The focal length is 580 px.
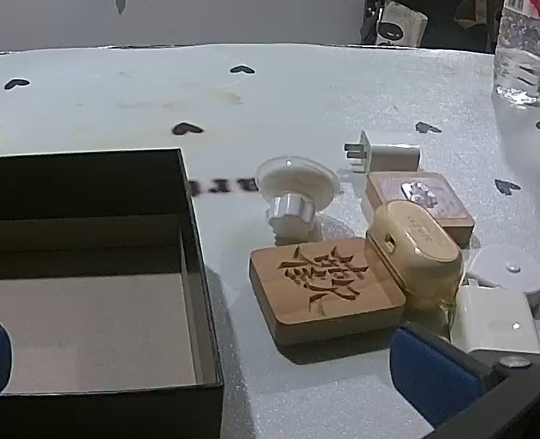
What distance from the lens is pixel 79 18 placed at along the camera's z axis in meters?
1.156

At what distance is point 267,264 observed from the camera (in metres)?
0.317

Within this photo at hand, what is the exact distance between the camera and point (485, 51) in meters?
1.254

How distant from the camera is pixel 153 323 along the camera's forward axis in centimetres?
29.3

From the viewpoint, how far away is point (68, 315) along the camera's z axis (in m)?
0.290

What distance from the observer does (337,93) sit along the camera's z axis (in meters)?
0.592

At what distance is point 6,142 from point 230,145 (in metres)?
0.194

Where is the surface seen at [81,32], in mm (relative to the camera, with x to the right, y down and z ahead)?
(-410, -412, 1173)

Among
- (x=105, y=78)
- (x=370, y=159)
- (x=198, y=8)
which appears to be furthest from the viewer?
(x=198, y=8)

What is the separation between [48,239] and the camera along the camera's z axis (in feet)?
1.080

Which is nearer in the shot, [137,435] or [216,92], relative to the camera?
[137,435]

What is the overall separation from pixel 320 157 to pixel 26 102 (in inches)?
11.50

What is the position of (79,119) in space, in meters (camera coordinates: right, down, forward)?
(-0.172, -0.090, 0.497)

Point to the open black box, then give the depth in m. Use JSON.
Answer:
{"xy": [18, 272], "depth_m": 0.312}

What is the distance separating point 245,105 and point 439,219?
24.4 centimetres

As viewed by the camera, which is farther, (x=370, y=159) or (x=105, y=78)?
(x=105, y=78)

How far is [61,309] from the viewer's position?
0.964ft

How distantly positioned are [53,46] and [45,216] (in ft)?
3.257
